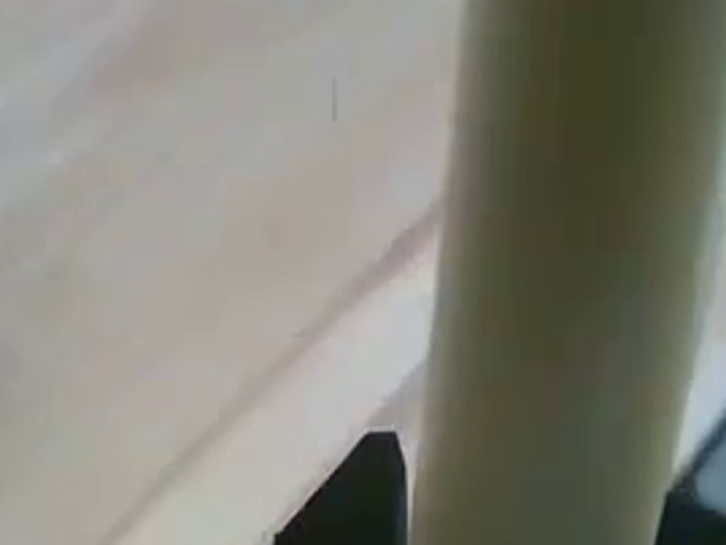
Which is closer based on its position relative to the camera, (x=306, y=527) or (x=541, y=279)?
(x=541, y=279)

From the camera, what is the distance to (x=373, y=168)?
30.0cm

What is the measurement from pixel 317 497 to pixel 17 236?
0.172m

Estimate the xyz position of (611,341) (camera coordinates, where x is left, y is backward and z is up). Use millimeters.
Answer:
(-17, -58, -5)

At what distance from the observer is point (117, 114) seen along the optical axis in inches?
9.61

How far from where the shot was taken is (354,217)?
11.73 inches

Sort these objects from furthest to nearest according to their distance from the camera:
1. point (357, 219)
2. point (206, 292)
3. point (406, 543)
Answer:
point (357, 219)
point (206, 292)
point (406, 543)

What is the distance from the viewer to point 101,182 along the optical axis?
24.4 centimetres

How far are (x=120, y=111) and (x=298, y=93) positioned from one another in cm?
5.8

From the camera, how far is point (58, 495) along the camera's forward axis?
248 mm

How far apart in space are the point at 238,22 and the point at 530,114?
8.75 inches

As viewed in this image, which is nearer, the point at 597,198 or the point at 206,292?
the point at 597,198

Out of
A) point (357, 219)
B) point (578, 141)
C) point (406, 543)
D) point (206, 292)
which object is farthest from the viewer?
point (357, 219)

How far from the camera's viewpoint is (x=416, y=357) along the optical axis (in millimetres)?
323

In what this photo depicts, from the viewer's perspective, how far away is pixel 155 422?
26.3 cm

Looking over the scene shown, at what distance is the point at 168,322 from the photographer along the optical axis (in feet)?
0.858

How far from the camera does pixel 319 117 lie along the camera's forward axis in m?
0.284

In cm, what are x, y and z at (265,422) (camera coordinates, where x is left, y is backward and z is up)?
(3.2, -28.7, -4.9)

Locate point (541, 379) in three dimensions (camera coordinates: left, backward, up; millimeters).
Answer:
(-12, -60, -7)

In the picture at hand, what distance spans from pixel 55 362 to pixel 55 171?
5.2cm

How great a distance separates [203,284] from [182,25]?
0.246ft
